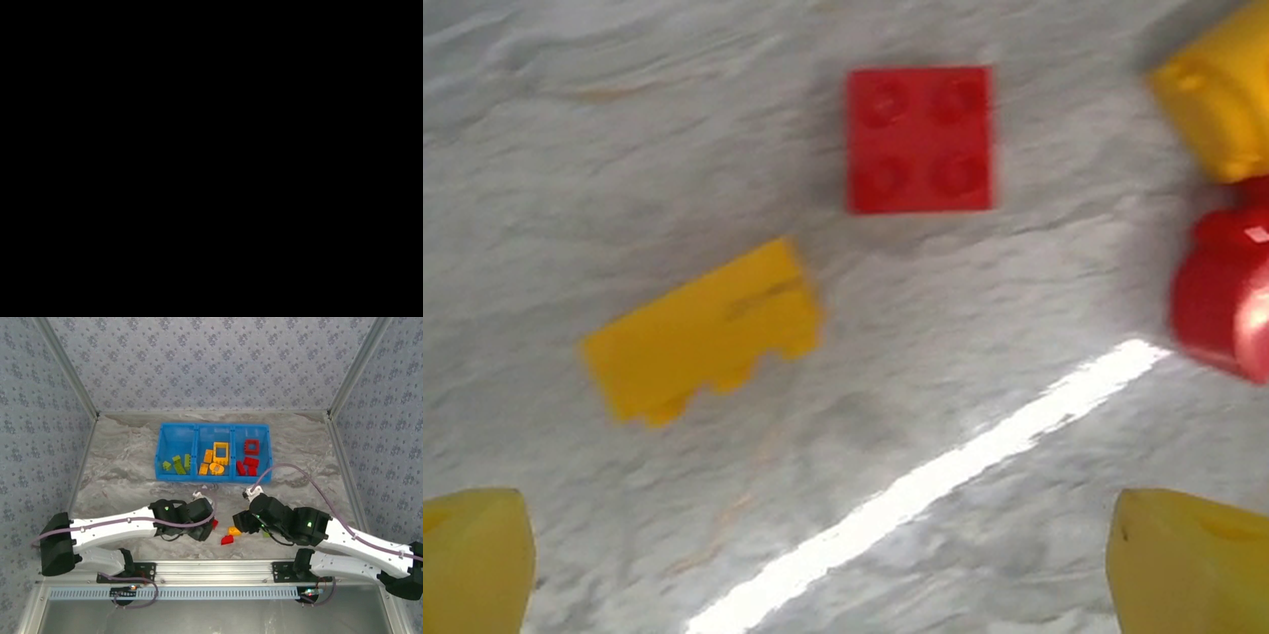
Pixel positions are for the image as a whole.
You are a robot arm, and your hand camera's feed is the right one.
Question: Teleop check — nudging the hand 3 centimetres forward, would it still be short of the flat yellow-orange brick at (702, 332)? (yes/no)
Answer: Yes.

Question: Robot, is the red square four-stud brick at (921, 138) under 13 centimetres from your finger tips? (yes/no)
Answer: Yes.

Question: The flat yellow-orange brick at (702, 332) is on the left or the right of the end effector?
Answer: Left, judging by the image.

